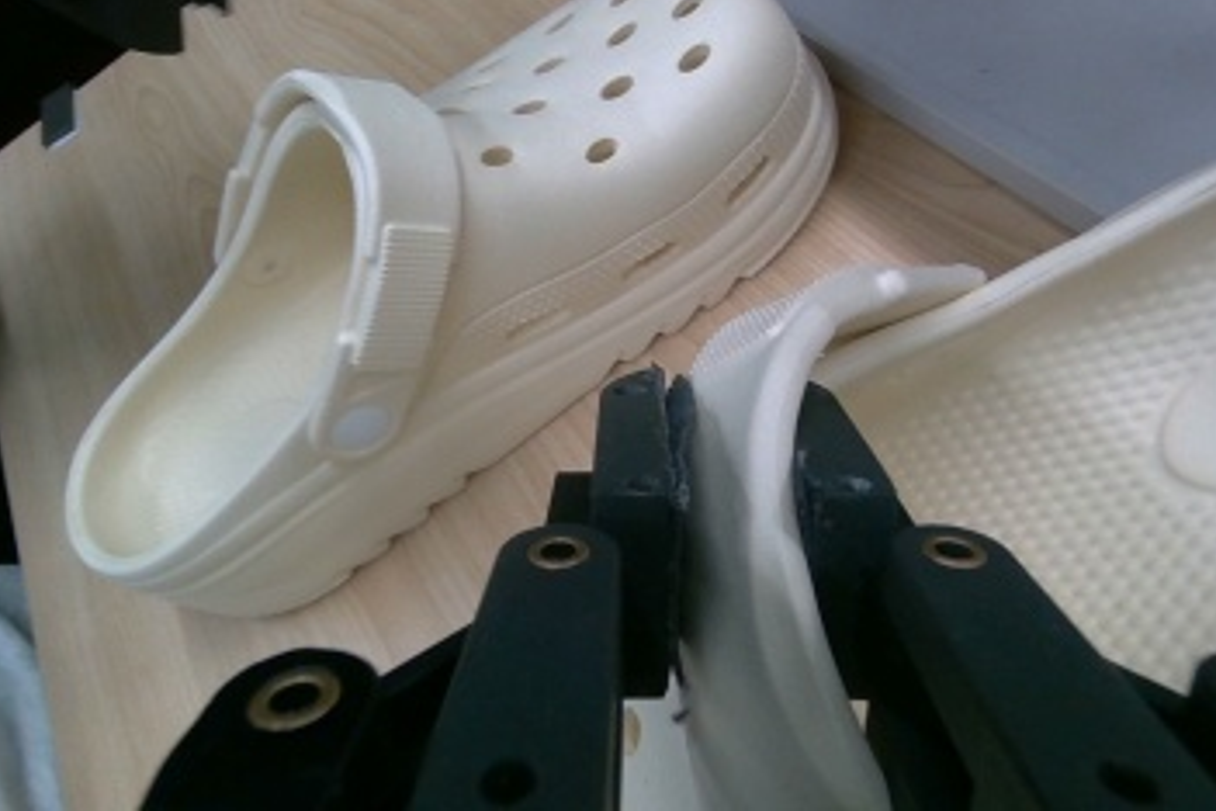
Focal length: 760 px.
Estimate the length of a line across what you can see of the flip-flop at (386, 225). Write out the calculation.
Actual size ≈ 11.4 cm
Edge pixels: (278, 80), (536, 424)
Size in the image = √((536 - 278)² + (424 - 80)²) = 430 px
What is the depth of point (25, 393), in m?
0.330
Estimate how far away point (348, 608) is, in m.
0.235
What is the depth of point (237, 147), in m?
0.358
